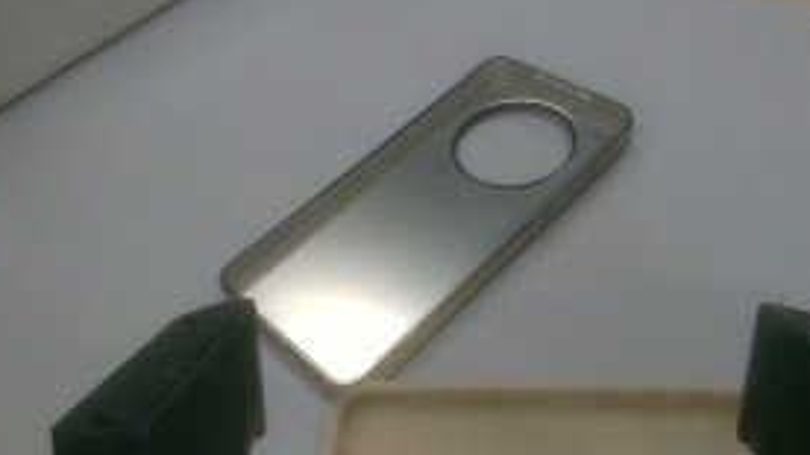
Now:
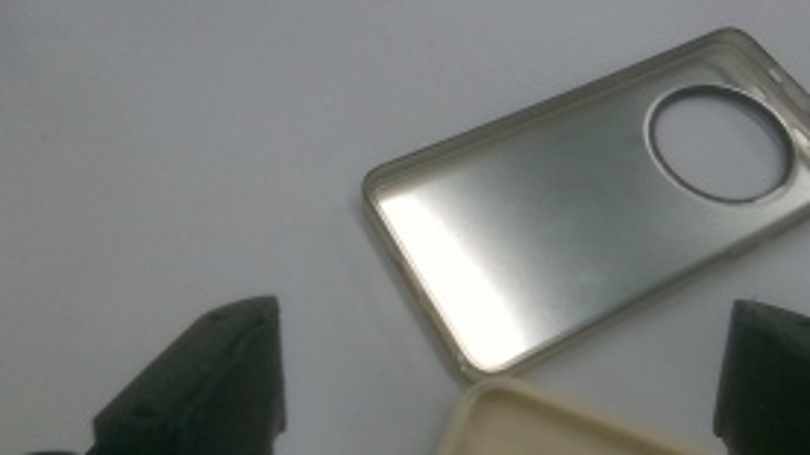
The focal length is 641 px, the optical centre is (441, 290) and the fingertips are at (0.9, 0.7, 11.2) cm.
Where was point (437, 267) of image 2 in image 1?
[295, 321]
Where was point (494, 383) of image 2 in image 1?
[356, 390]
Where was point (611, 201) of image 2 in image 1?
[434, 219]
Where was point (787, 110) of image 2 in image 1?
[560, 98]
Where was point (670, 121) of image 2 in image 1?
[469, 143]
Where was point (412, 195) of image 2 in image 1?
[267, 278]
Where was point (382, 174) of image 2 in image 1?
[237, 269]
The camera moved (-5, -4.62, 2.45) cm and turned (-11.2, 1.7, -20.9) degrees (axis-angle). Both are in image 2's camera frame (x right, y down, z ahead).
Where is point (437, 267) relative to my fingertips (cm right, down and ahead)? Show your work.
Match in image 1: (295, 321)
Lens distortion: small
Without the rotation = (295, 321) rotated by (11.2, -1.7, 20.9) degrees = (294, 138)
Parallax in x = 294 - 437 = -143 px
Pixels from centre = 294 - 441 = -147 px
Depth = (focal length × move right - pixels from centre × move ahead) / parallax = (641 × (-5) - (-147) × 2.45) / (-143) = (-3205 - (-360.15)) / (-143) = -2844.85 / (-143) = 19.9 cm
Right of the camera = (x - centre x) × depth / focal length = (437 - 441) × 19.9 / 641 = -0.1 cm
Down from the camera = (y - centre y) × depth / focal length = (267 - 290) × 19.9 / 641 = -0.7 cm
From the fingertips = (right, down, depth) - fingertips = (-0.1, -0.7, 19.9) - (0.9, 0.7, 11.2) = (-1.0, -1.4, 8.7) cm
Between the fingers? no
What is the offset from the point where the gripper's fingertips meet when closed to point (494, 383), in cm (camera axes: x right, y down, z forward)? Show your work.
Match in image 1: (356, 390)
Lens distortion: small
Without the rotation = (356, 390) rotated by (11.2, -1.7, 20.9) degrees = (330, 227)
Parallax in x = 330 - 494 = -164 px
Pixels from centre = 330 - 441 = -111 px
Depth = (focal length × move right - pixels from centre × move ahead) / parallax = (641 × (-5) - (-111) × 2.45) / (-164) = (-3205 - (-271.95)) / (-164) = -2933.05 / (-164) = 17.9 cm
Right of the camera = (x - centre x) × depth / focal length = (494 - 441) × 17.9 / 641 = 1.5 cm
Down from the camera = (y - centre y) × depth / focal length = (383 - 290) × 17.9 / 641 = 2.6 cm
From the fingertips = (right, down, depth) - fingertips = (1.5, 2.6, 17.9) - (0.9, 0.7, 11.2) = (0.6, 1.9, 6.7) cm
Between the fingers? no
